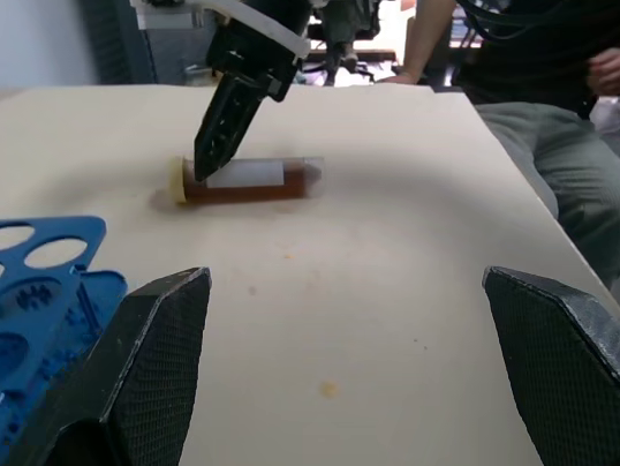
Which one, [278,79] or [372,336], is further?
[278,79]

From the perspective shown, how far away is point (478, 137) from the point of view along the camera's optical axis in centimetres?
45.5

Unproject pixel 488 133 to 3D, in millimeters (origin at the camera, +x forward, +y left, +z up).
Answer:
(468, -181, 102)

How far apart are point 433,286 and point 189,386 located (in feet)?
0.621

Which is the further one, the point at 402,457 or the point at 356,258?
the point at 356,258

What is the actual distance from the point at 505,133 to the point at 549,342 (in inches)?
40.27

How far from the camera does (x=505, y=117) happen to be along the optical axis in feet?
3.294

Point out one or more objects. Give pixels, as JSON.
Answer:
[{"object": "seated person", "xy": [535, 35]}]

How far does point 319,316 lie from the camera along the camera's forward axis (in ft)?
0.762

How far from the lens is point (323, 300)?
243mm

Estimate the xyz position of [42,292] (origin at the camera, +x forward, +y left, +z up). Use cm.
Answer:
(19.5, 11.7, -2.6)

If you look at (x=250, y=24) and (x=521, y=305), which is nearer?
(x=521, y=305)

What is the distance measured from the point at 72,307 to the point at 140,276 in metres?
0.082

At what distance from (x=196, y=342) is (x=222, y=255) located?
19.4 cm

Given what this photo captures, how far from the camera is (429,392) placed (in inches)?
7.47

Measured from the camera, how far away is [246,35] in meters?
0.291

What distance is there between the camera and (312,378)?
0.197m

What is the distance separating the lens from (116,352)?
0.065 metres
